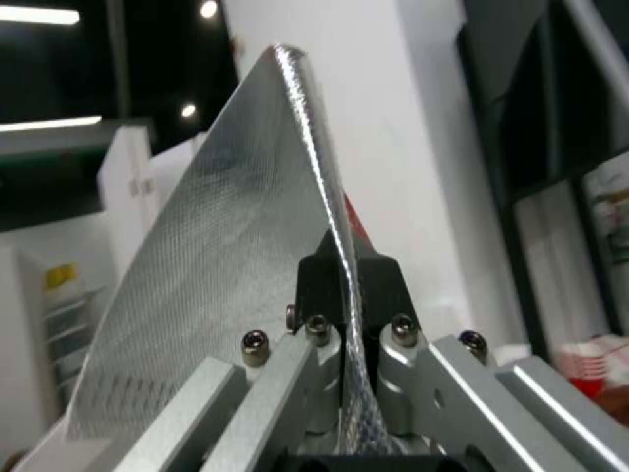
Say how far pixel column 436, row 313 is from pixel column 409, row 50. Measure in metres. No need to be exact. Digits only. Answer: 0.60
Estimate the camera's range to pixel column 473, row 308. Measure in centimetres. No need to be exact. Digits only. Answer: 89
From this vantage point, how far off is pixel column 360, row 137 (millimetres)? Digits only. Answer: 1163
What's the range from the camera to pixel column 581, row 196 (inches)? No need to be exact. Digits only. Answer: 45
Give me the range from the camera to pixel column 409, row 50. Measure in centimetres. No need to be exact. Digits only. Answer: 96
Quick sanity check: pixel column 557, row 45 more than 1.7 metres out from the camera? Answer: no
